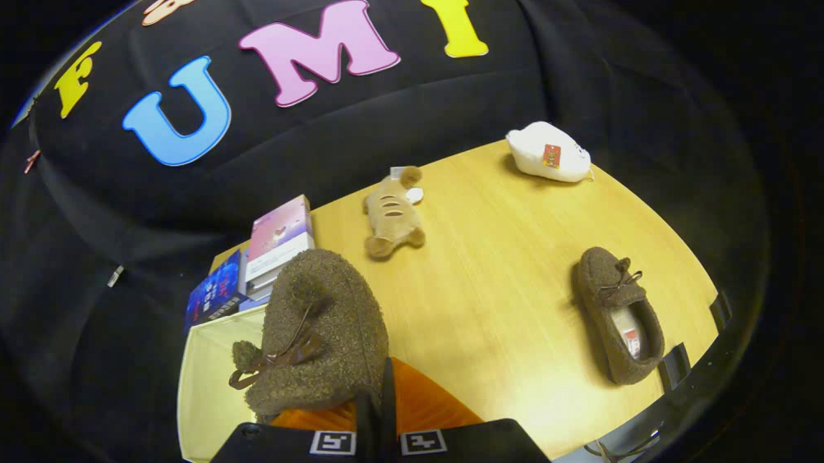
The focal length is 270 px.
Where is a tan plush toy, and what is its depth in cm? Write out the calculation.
Position in the image: (388, 207)
Edge pixels: (366, 213), (415, 210)
Size in pixels = sqrt((415 - 366)^2 + (213 - 210)^2) = 49 px
Actual size ≈ 10.1 cm
Distance from the camera = focal length * actual size / size in pixels = 270 * 10.1 / 49 = 55.7 cm
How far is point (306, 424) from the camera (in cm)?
7.7
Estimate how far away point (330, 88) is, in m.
0.565
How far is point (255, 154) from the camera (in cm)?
64.7
